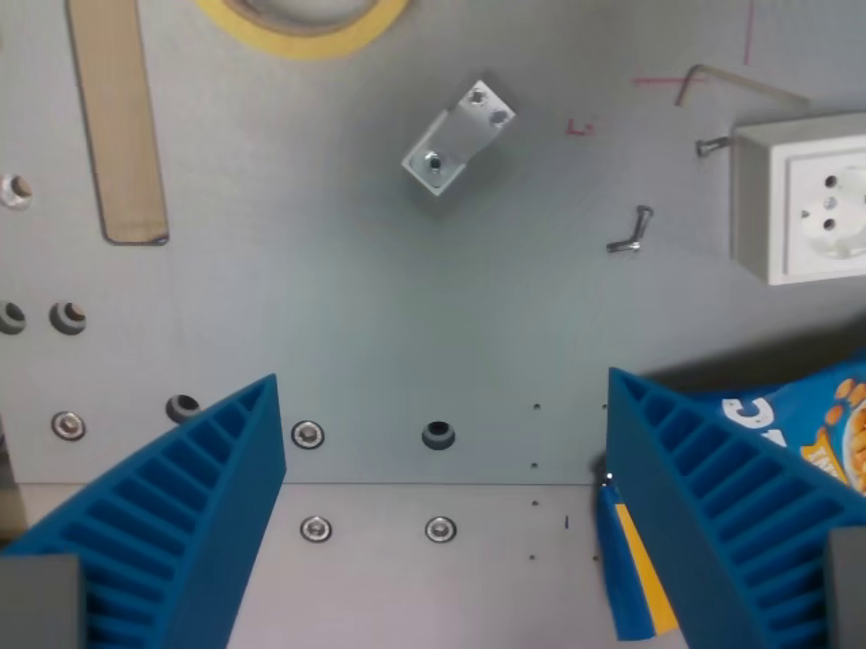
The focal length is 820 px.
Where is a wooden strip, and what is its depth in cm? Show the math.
Pixel: (115, 122)
Edges: (86, 126), (153, 116)
Apparent size = √((153 - 86)² + (126 - 116)²) = 68 px
Actual size ≈ 3.1 cm
Depth = focal length × actual size / apparent size = 820 × 3.1 / 68 = 37.4 cm
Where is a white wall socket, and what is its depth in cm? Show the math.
Pixel: (805, 196)
Edges: (798, 119), (798, 283)
Apparent size = 283 - 119 = 164 px
Actual size ≈ 7.4 cm
Depth = focal length × actual size / apparent size = 820 × 7.4 / 164 = 37.0 cm
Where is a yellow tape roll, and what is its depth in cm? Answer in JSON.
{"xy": [305, 25], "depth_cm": 35.4}
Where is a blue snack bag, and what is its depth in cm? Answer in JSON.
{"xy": [800, 433], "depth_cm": 39.2}
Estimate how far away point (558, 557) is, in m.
0.466
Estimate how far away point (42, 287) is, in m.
0.409
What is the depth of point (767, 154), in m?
0.343
